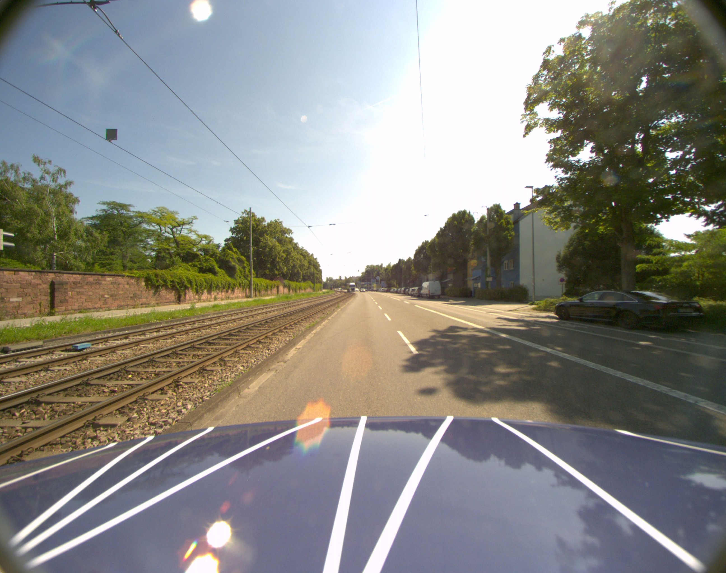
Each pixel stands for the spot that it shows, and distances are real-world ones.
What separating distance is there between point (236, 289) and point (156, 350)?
2384 centimetres

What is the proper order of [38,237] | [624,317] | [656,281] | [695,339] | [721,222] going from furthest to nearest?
1. [38,237]
2. [721,222]
3. [656,281]
4. [624,317]
5. [695,339]

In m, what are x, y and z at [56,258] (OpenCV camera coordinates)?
(-29.94, -2.97, 24.76)

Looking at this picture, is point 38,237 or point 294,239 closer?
point 38,237

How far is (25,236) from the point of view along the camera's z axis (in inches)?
876

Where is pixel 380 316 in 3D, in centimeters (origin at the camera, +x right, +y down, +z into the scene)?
(89, 154, 1442)

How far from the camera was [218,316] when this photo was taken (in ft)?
48.6

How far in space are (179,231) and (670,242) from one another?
196ft

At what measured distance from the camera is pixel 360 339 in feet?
26.8

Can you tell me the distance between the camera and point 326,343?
7.61 m

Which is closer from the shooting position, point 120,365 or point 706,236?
point 120,365

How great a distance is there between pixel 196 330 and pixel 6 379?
556cm

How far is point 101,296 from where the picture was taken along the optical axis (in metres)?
14.0

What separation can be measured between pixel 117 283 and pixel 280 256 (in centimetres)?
3354

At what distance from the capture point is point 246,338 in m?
8.97

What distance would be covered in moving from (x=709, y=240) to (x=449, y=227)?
27718 mm

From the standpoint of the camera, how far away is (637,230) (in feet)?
45.4

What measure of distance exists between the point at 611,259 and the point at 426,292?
24.4 meters

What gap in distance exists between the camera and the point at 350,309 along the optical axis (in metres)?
19.0

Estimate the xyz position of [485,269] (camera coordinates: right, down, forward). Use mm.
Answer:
(15942, -2604, 33457)

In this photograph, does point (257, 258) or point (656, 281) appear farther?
point (257, 258)

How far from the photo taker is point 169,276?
18565 mm

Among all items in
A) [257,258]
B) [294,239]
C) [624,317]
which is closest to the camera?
[624,317]
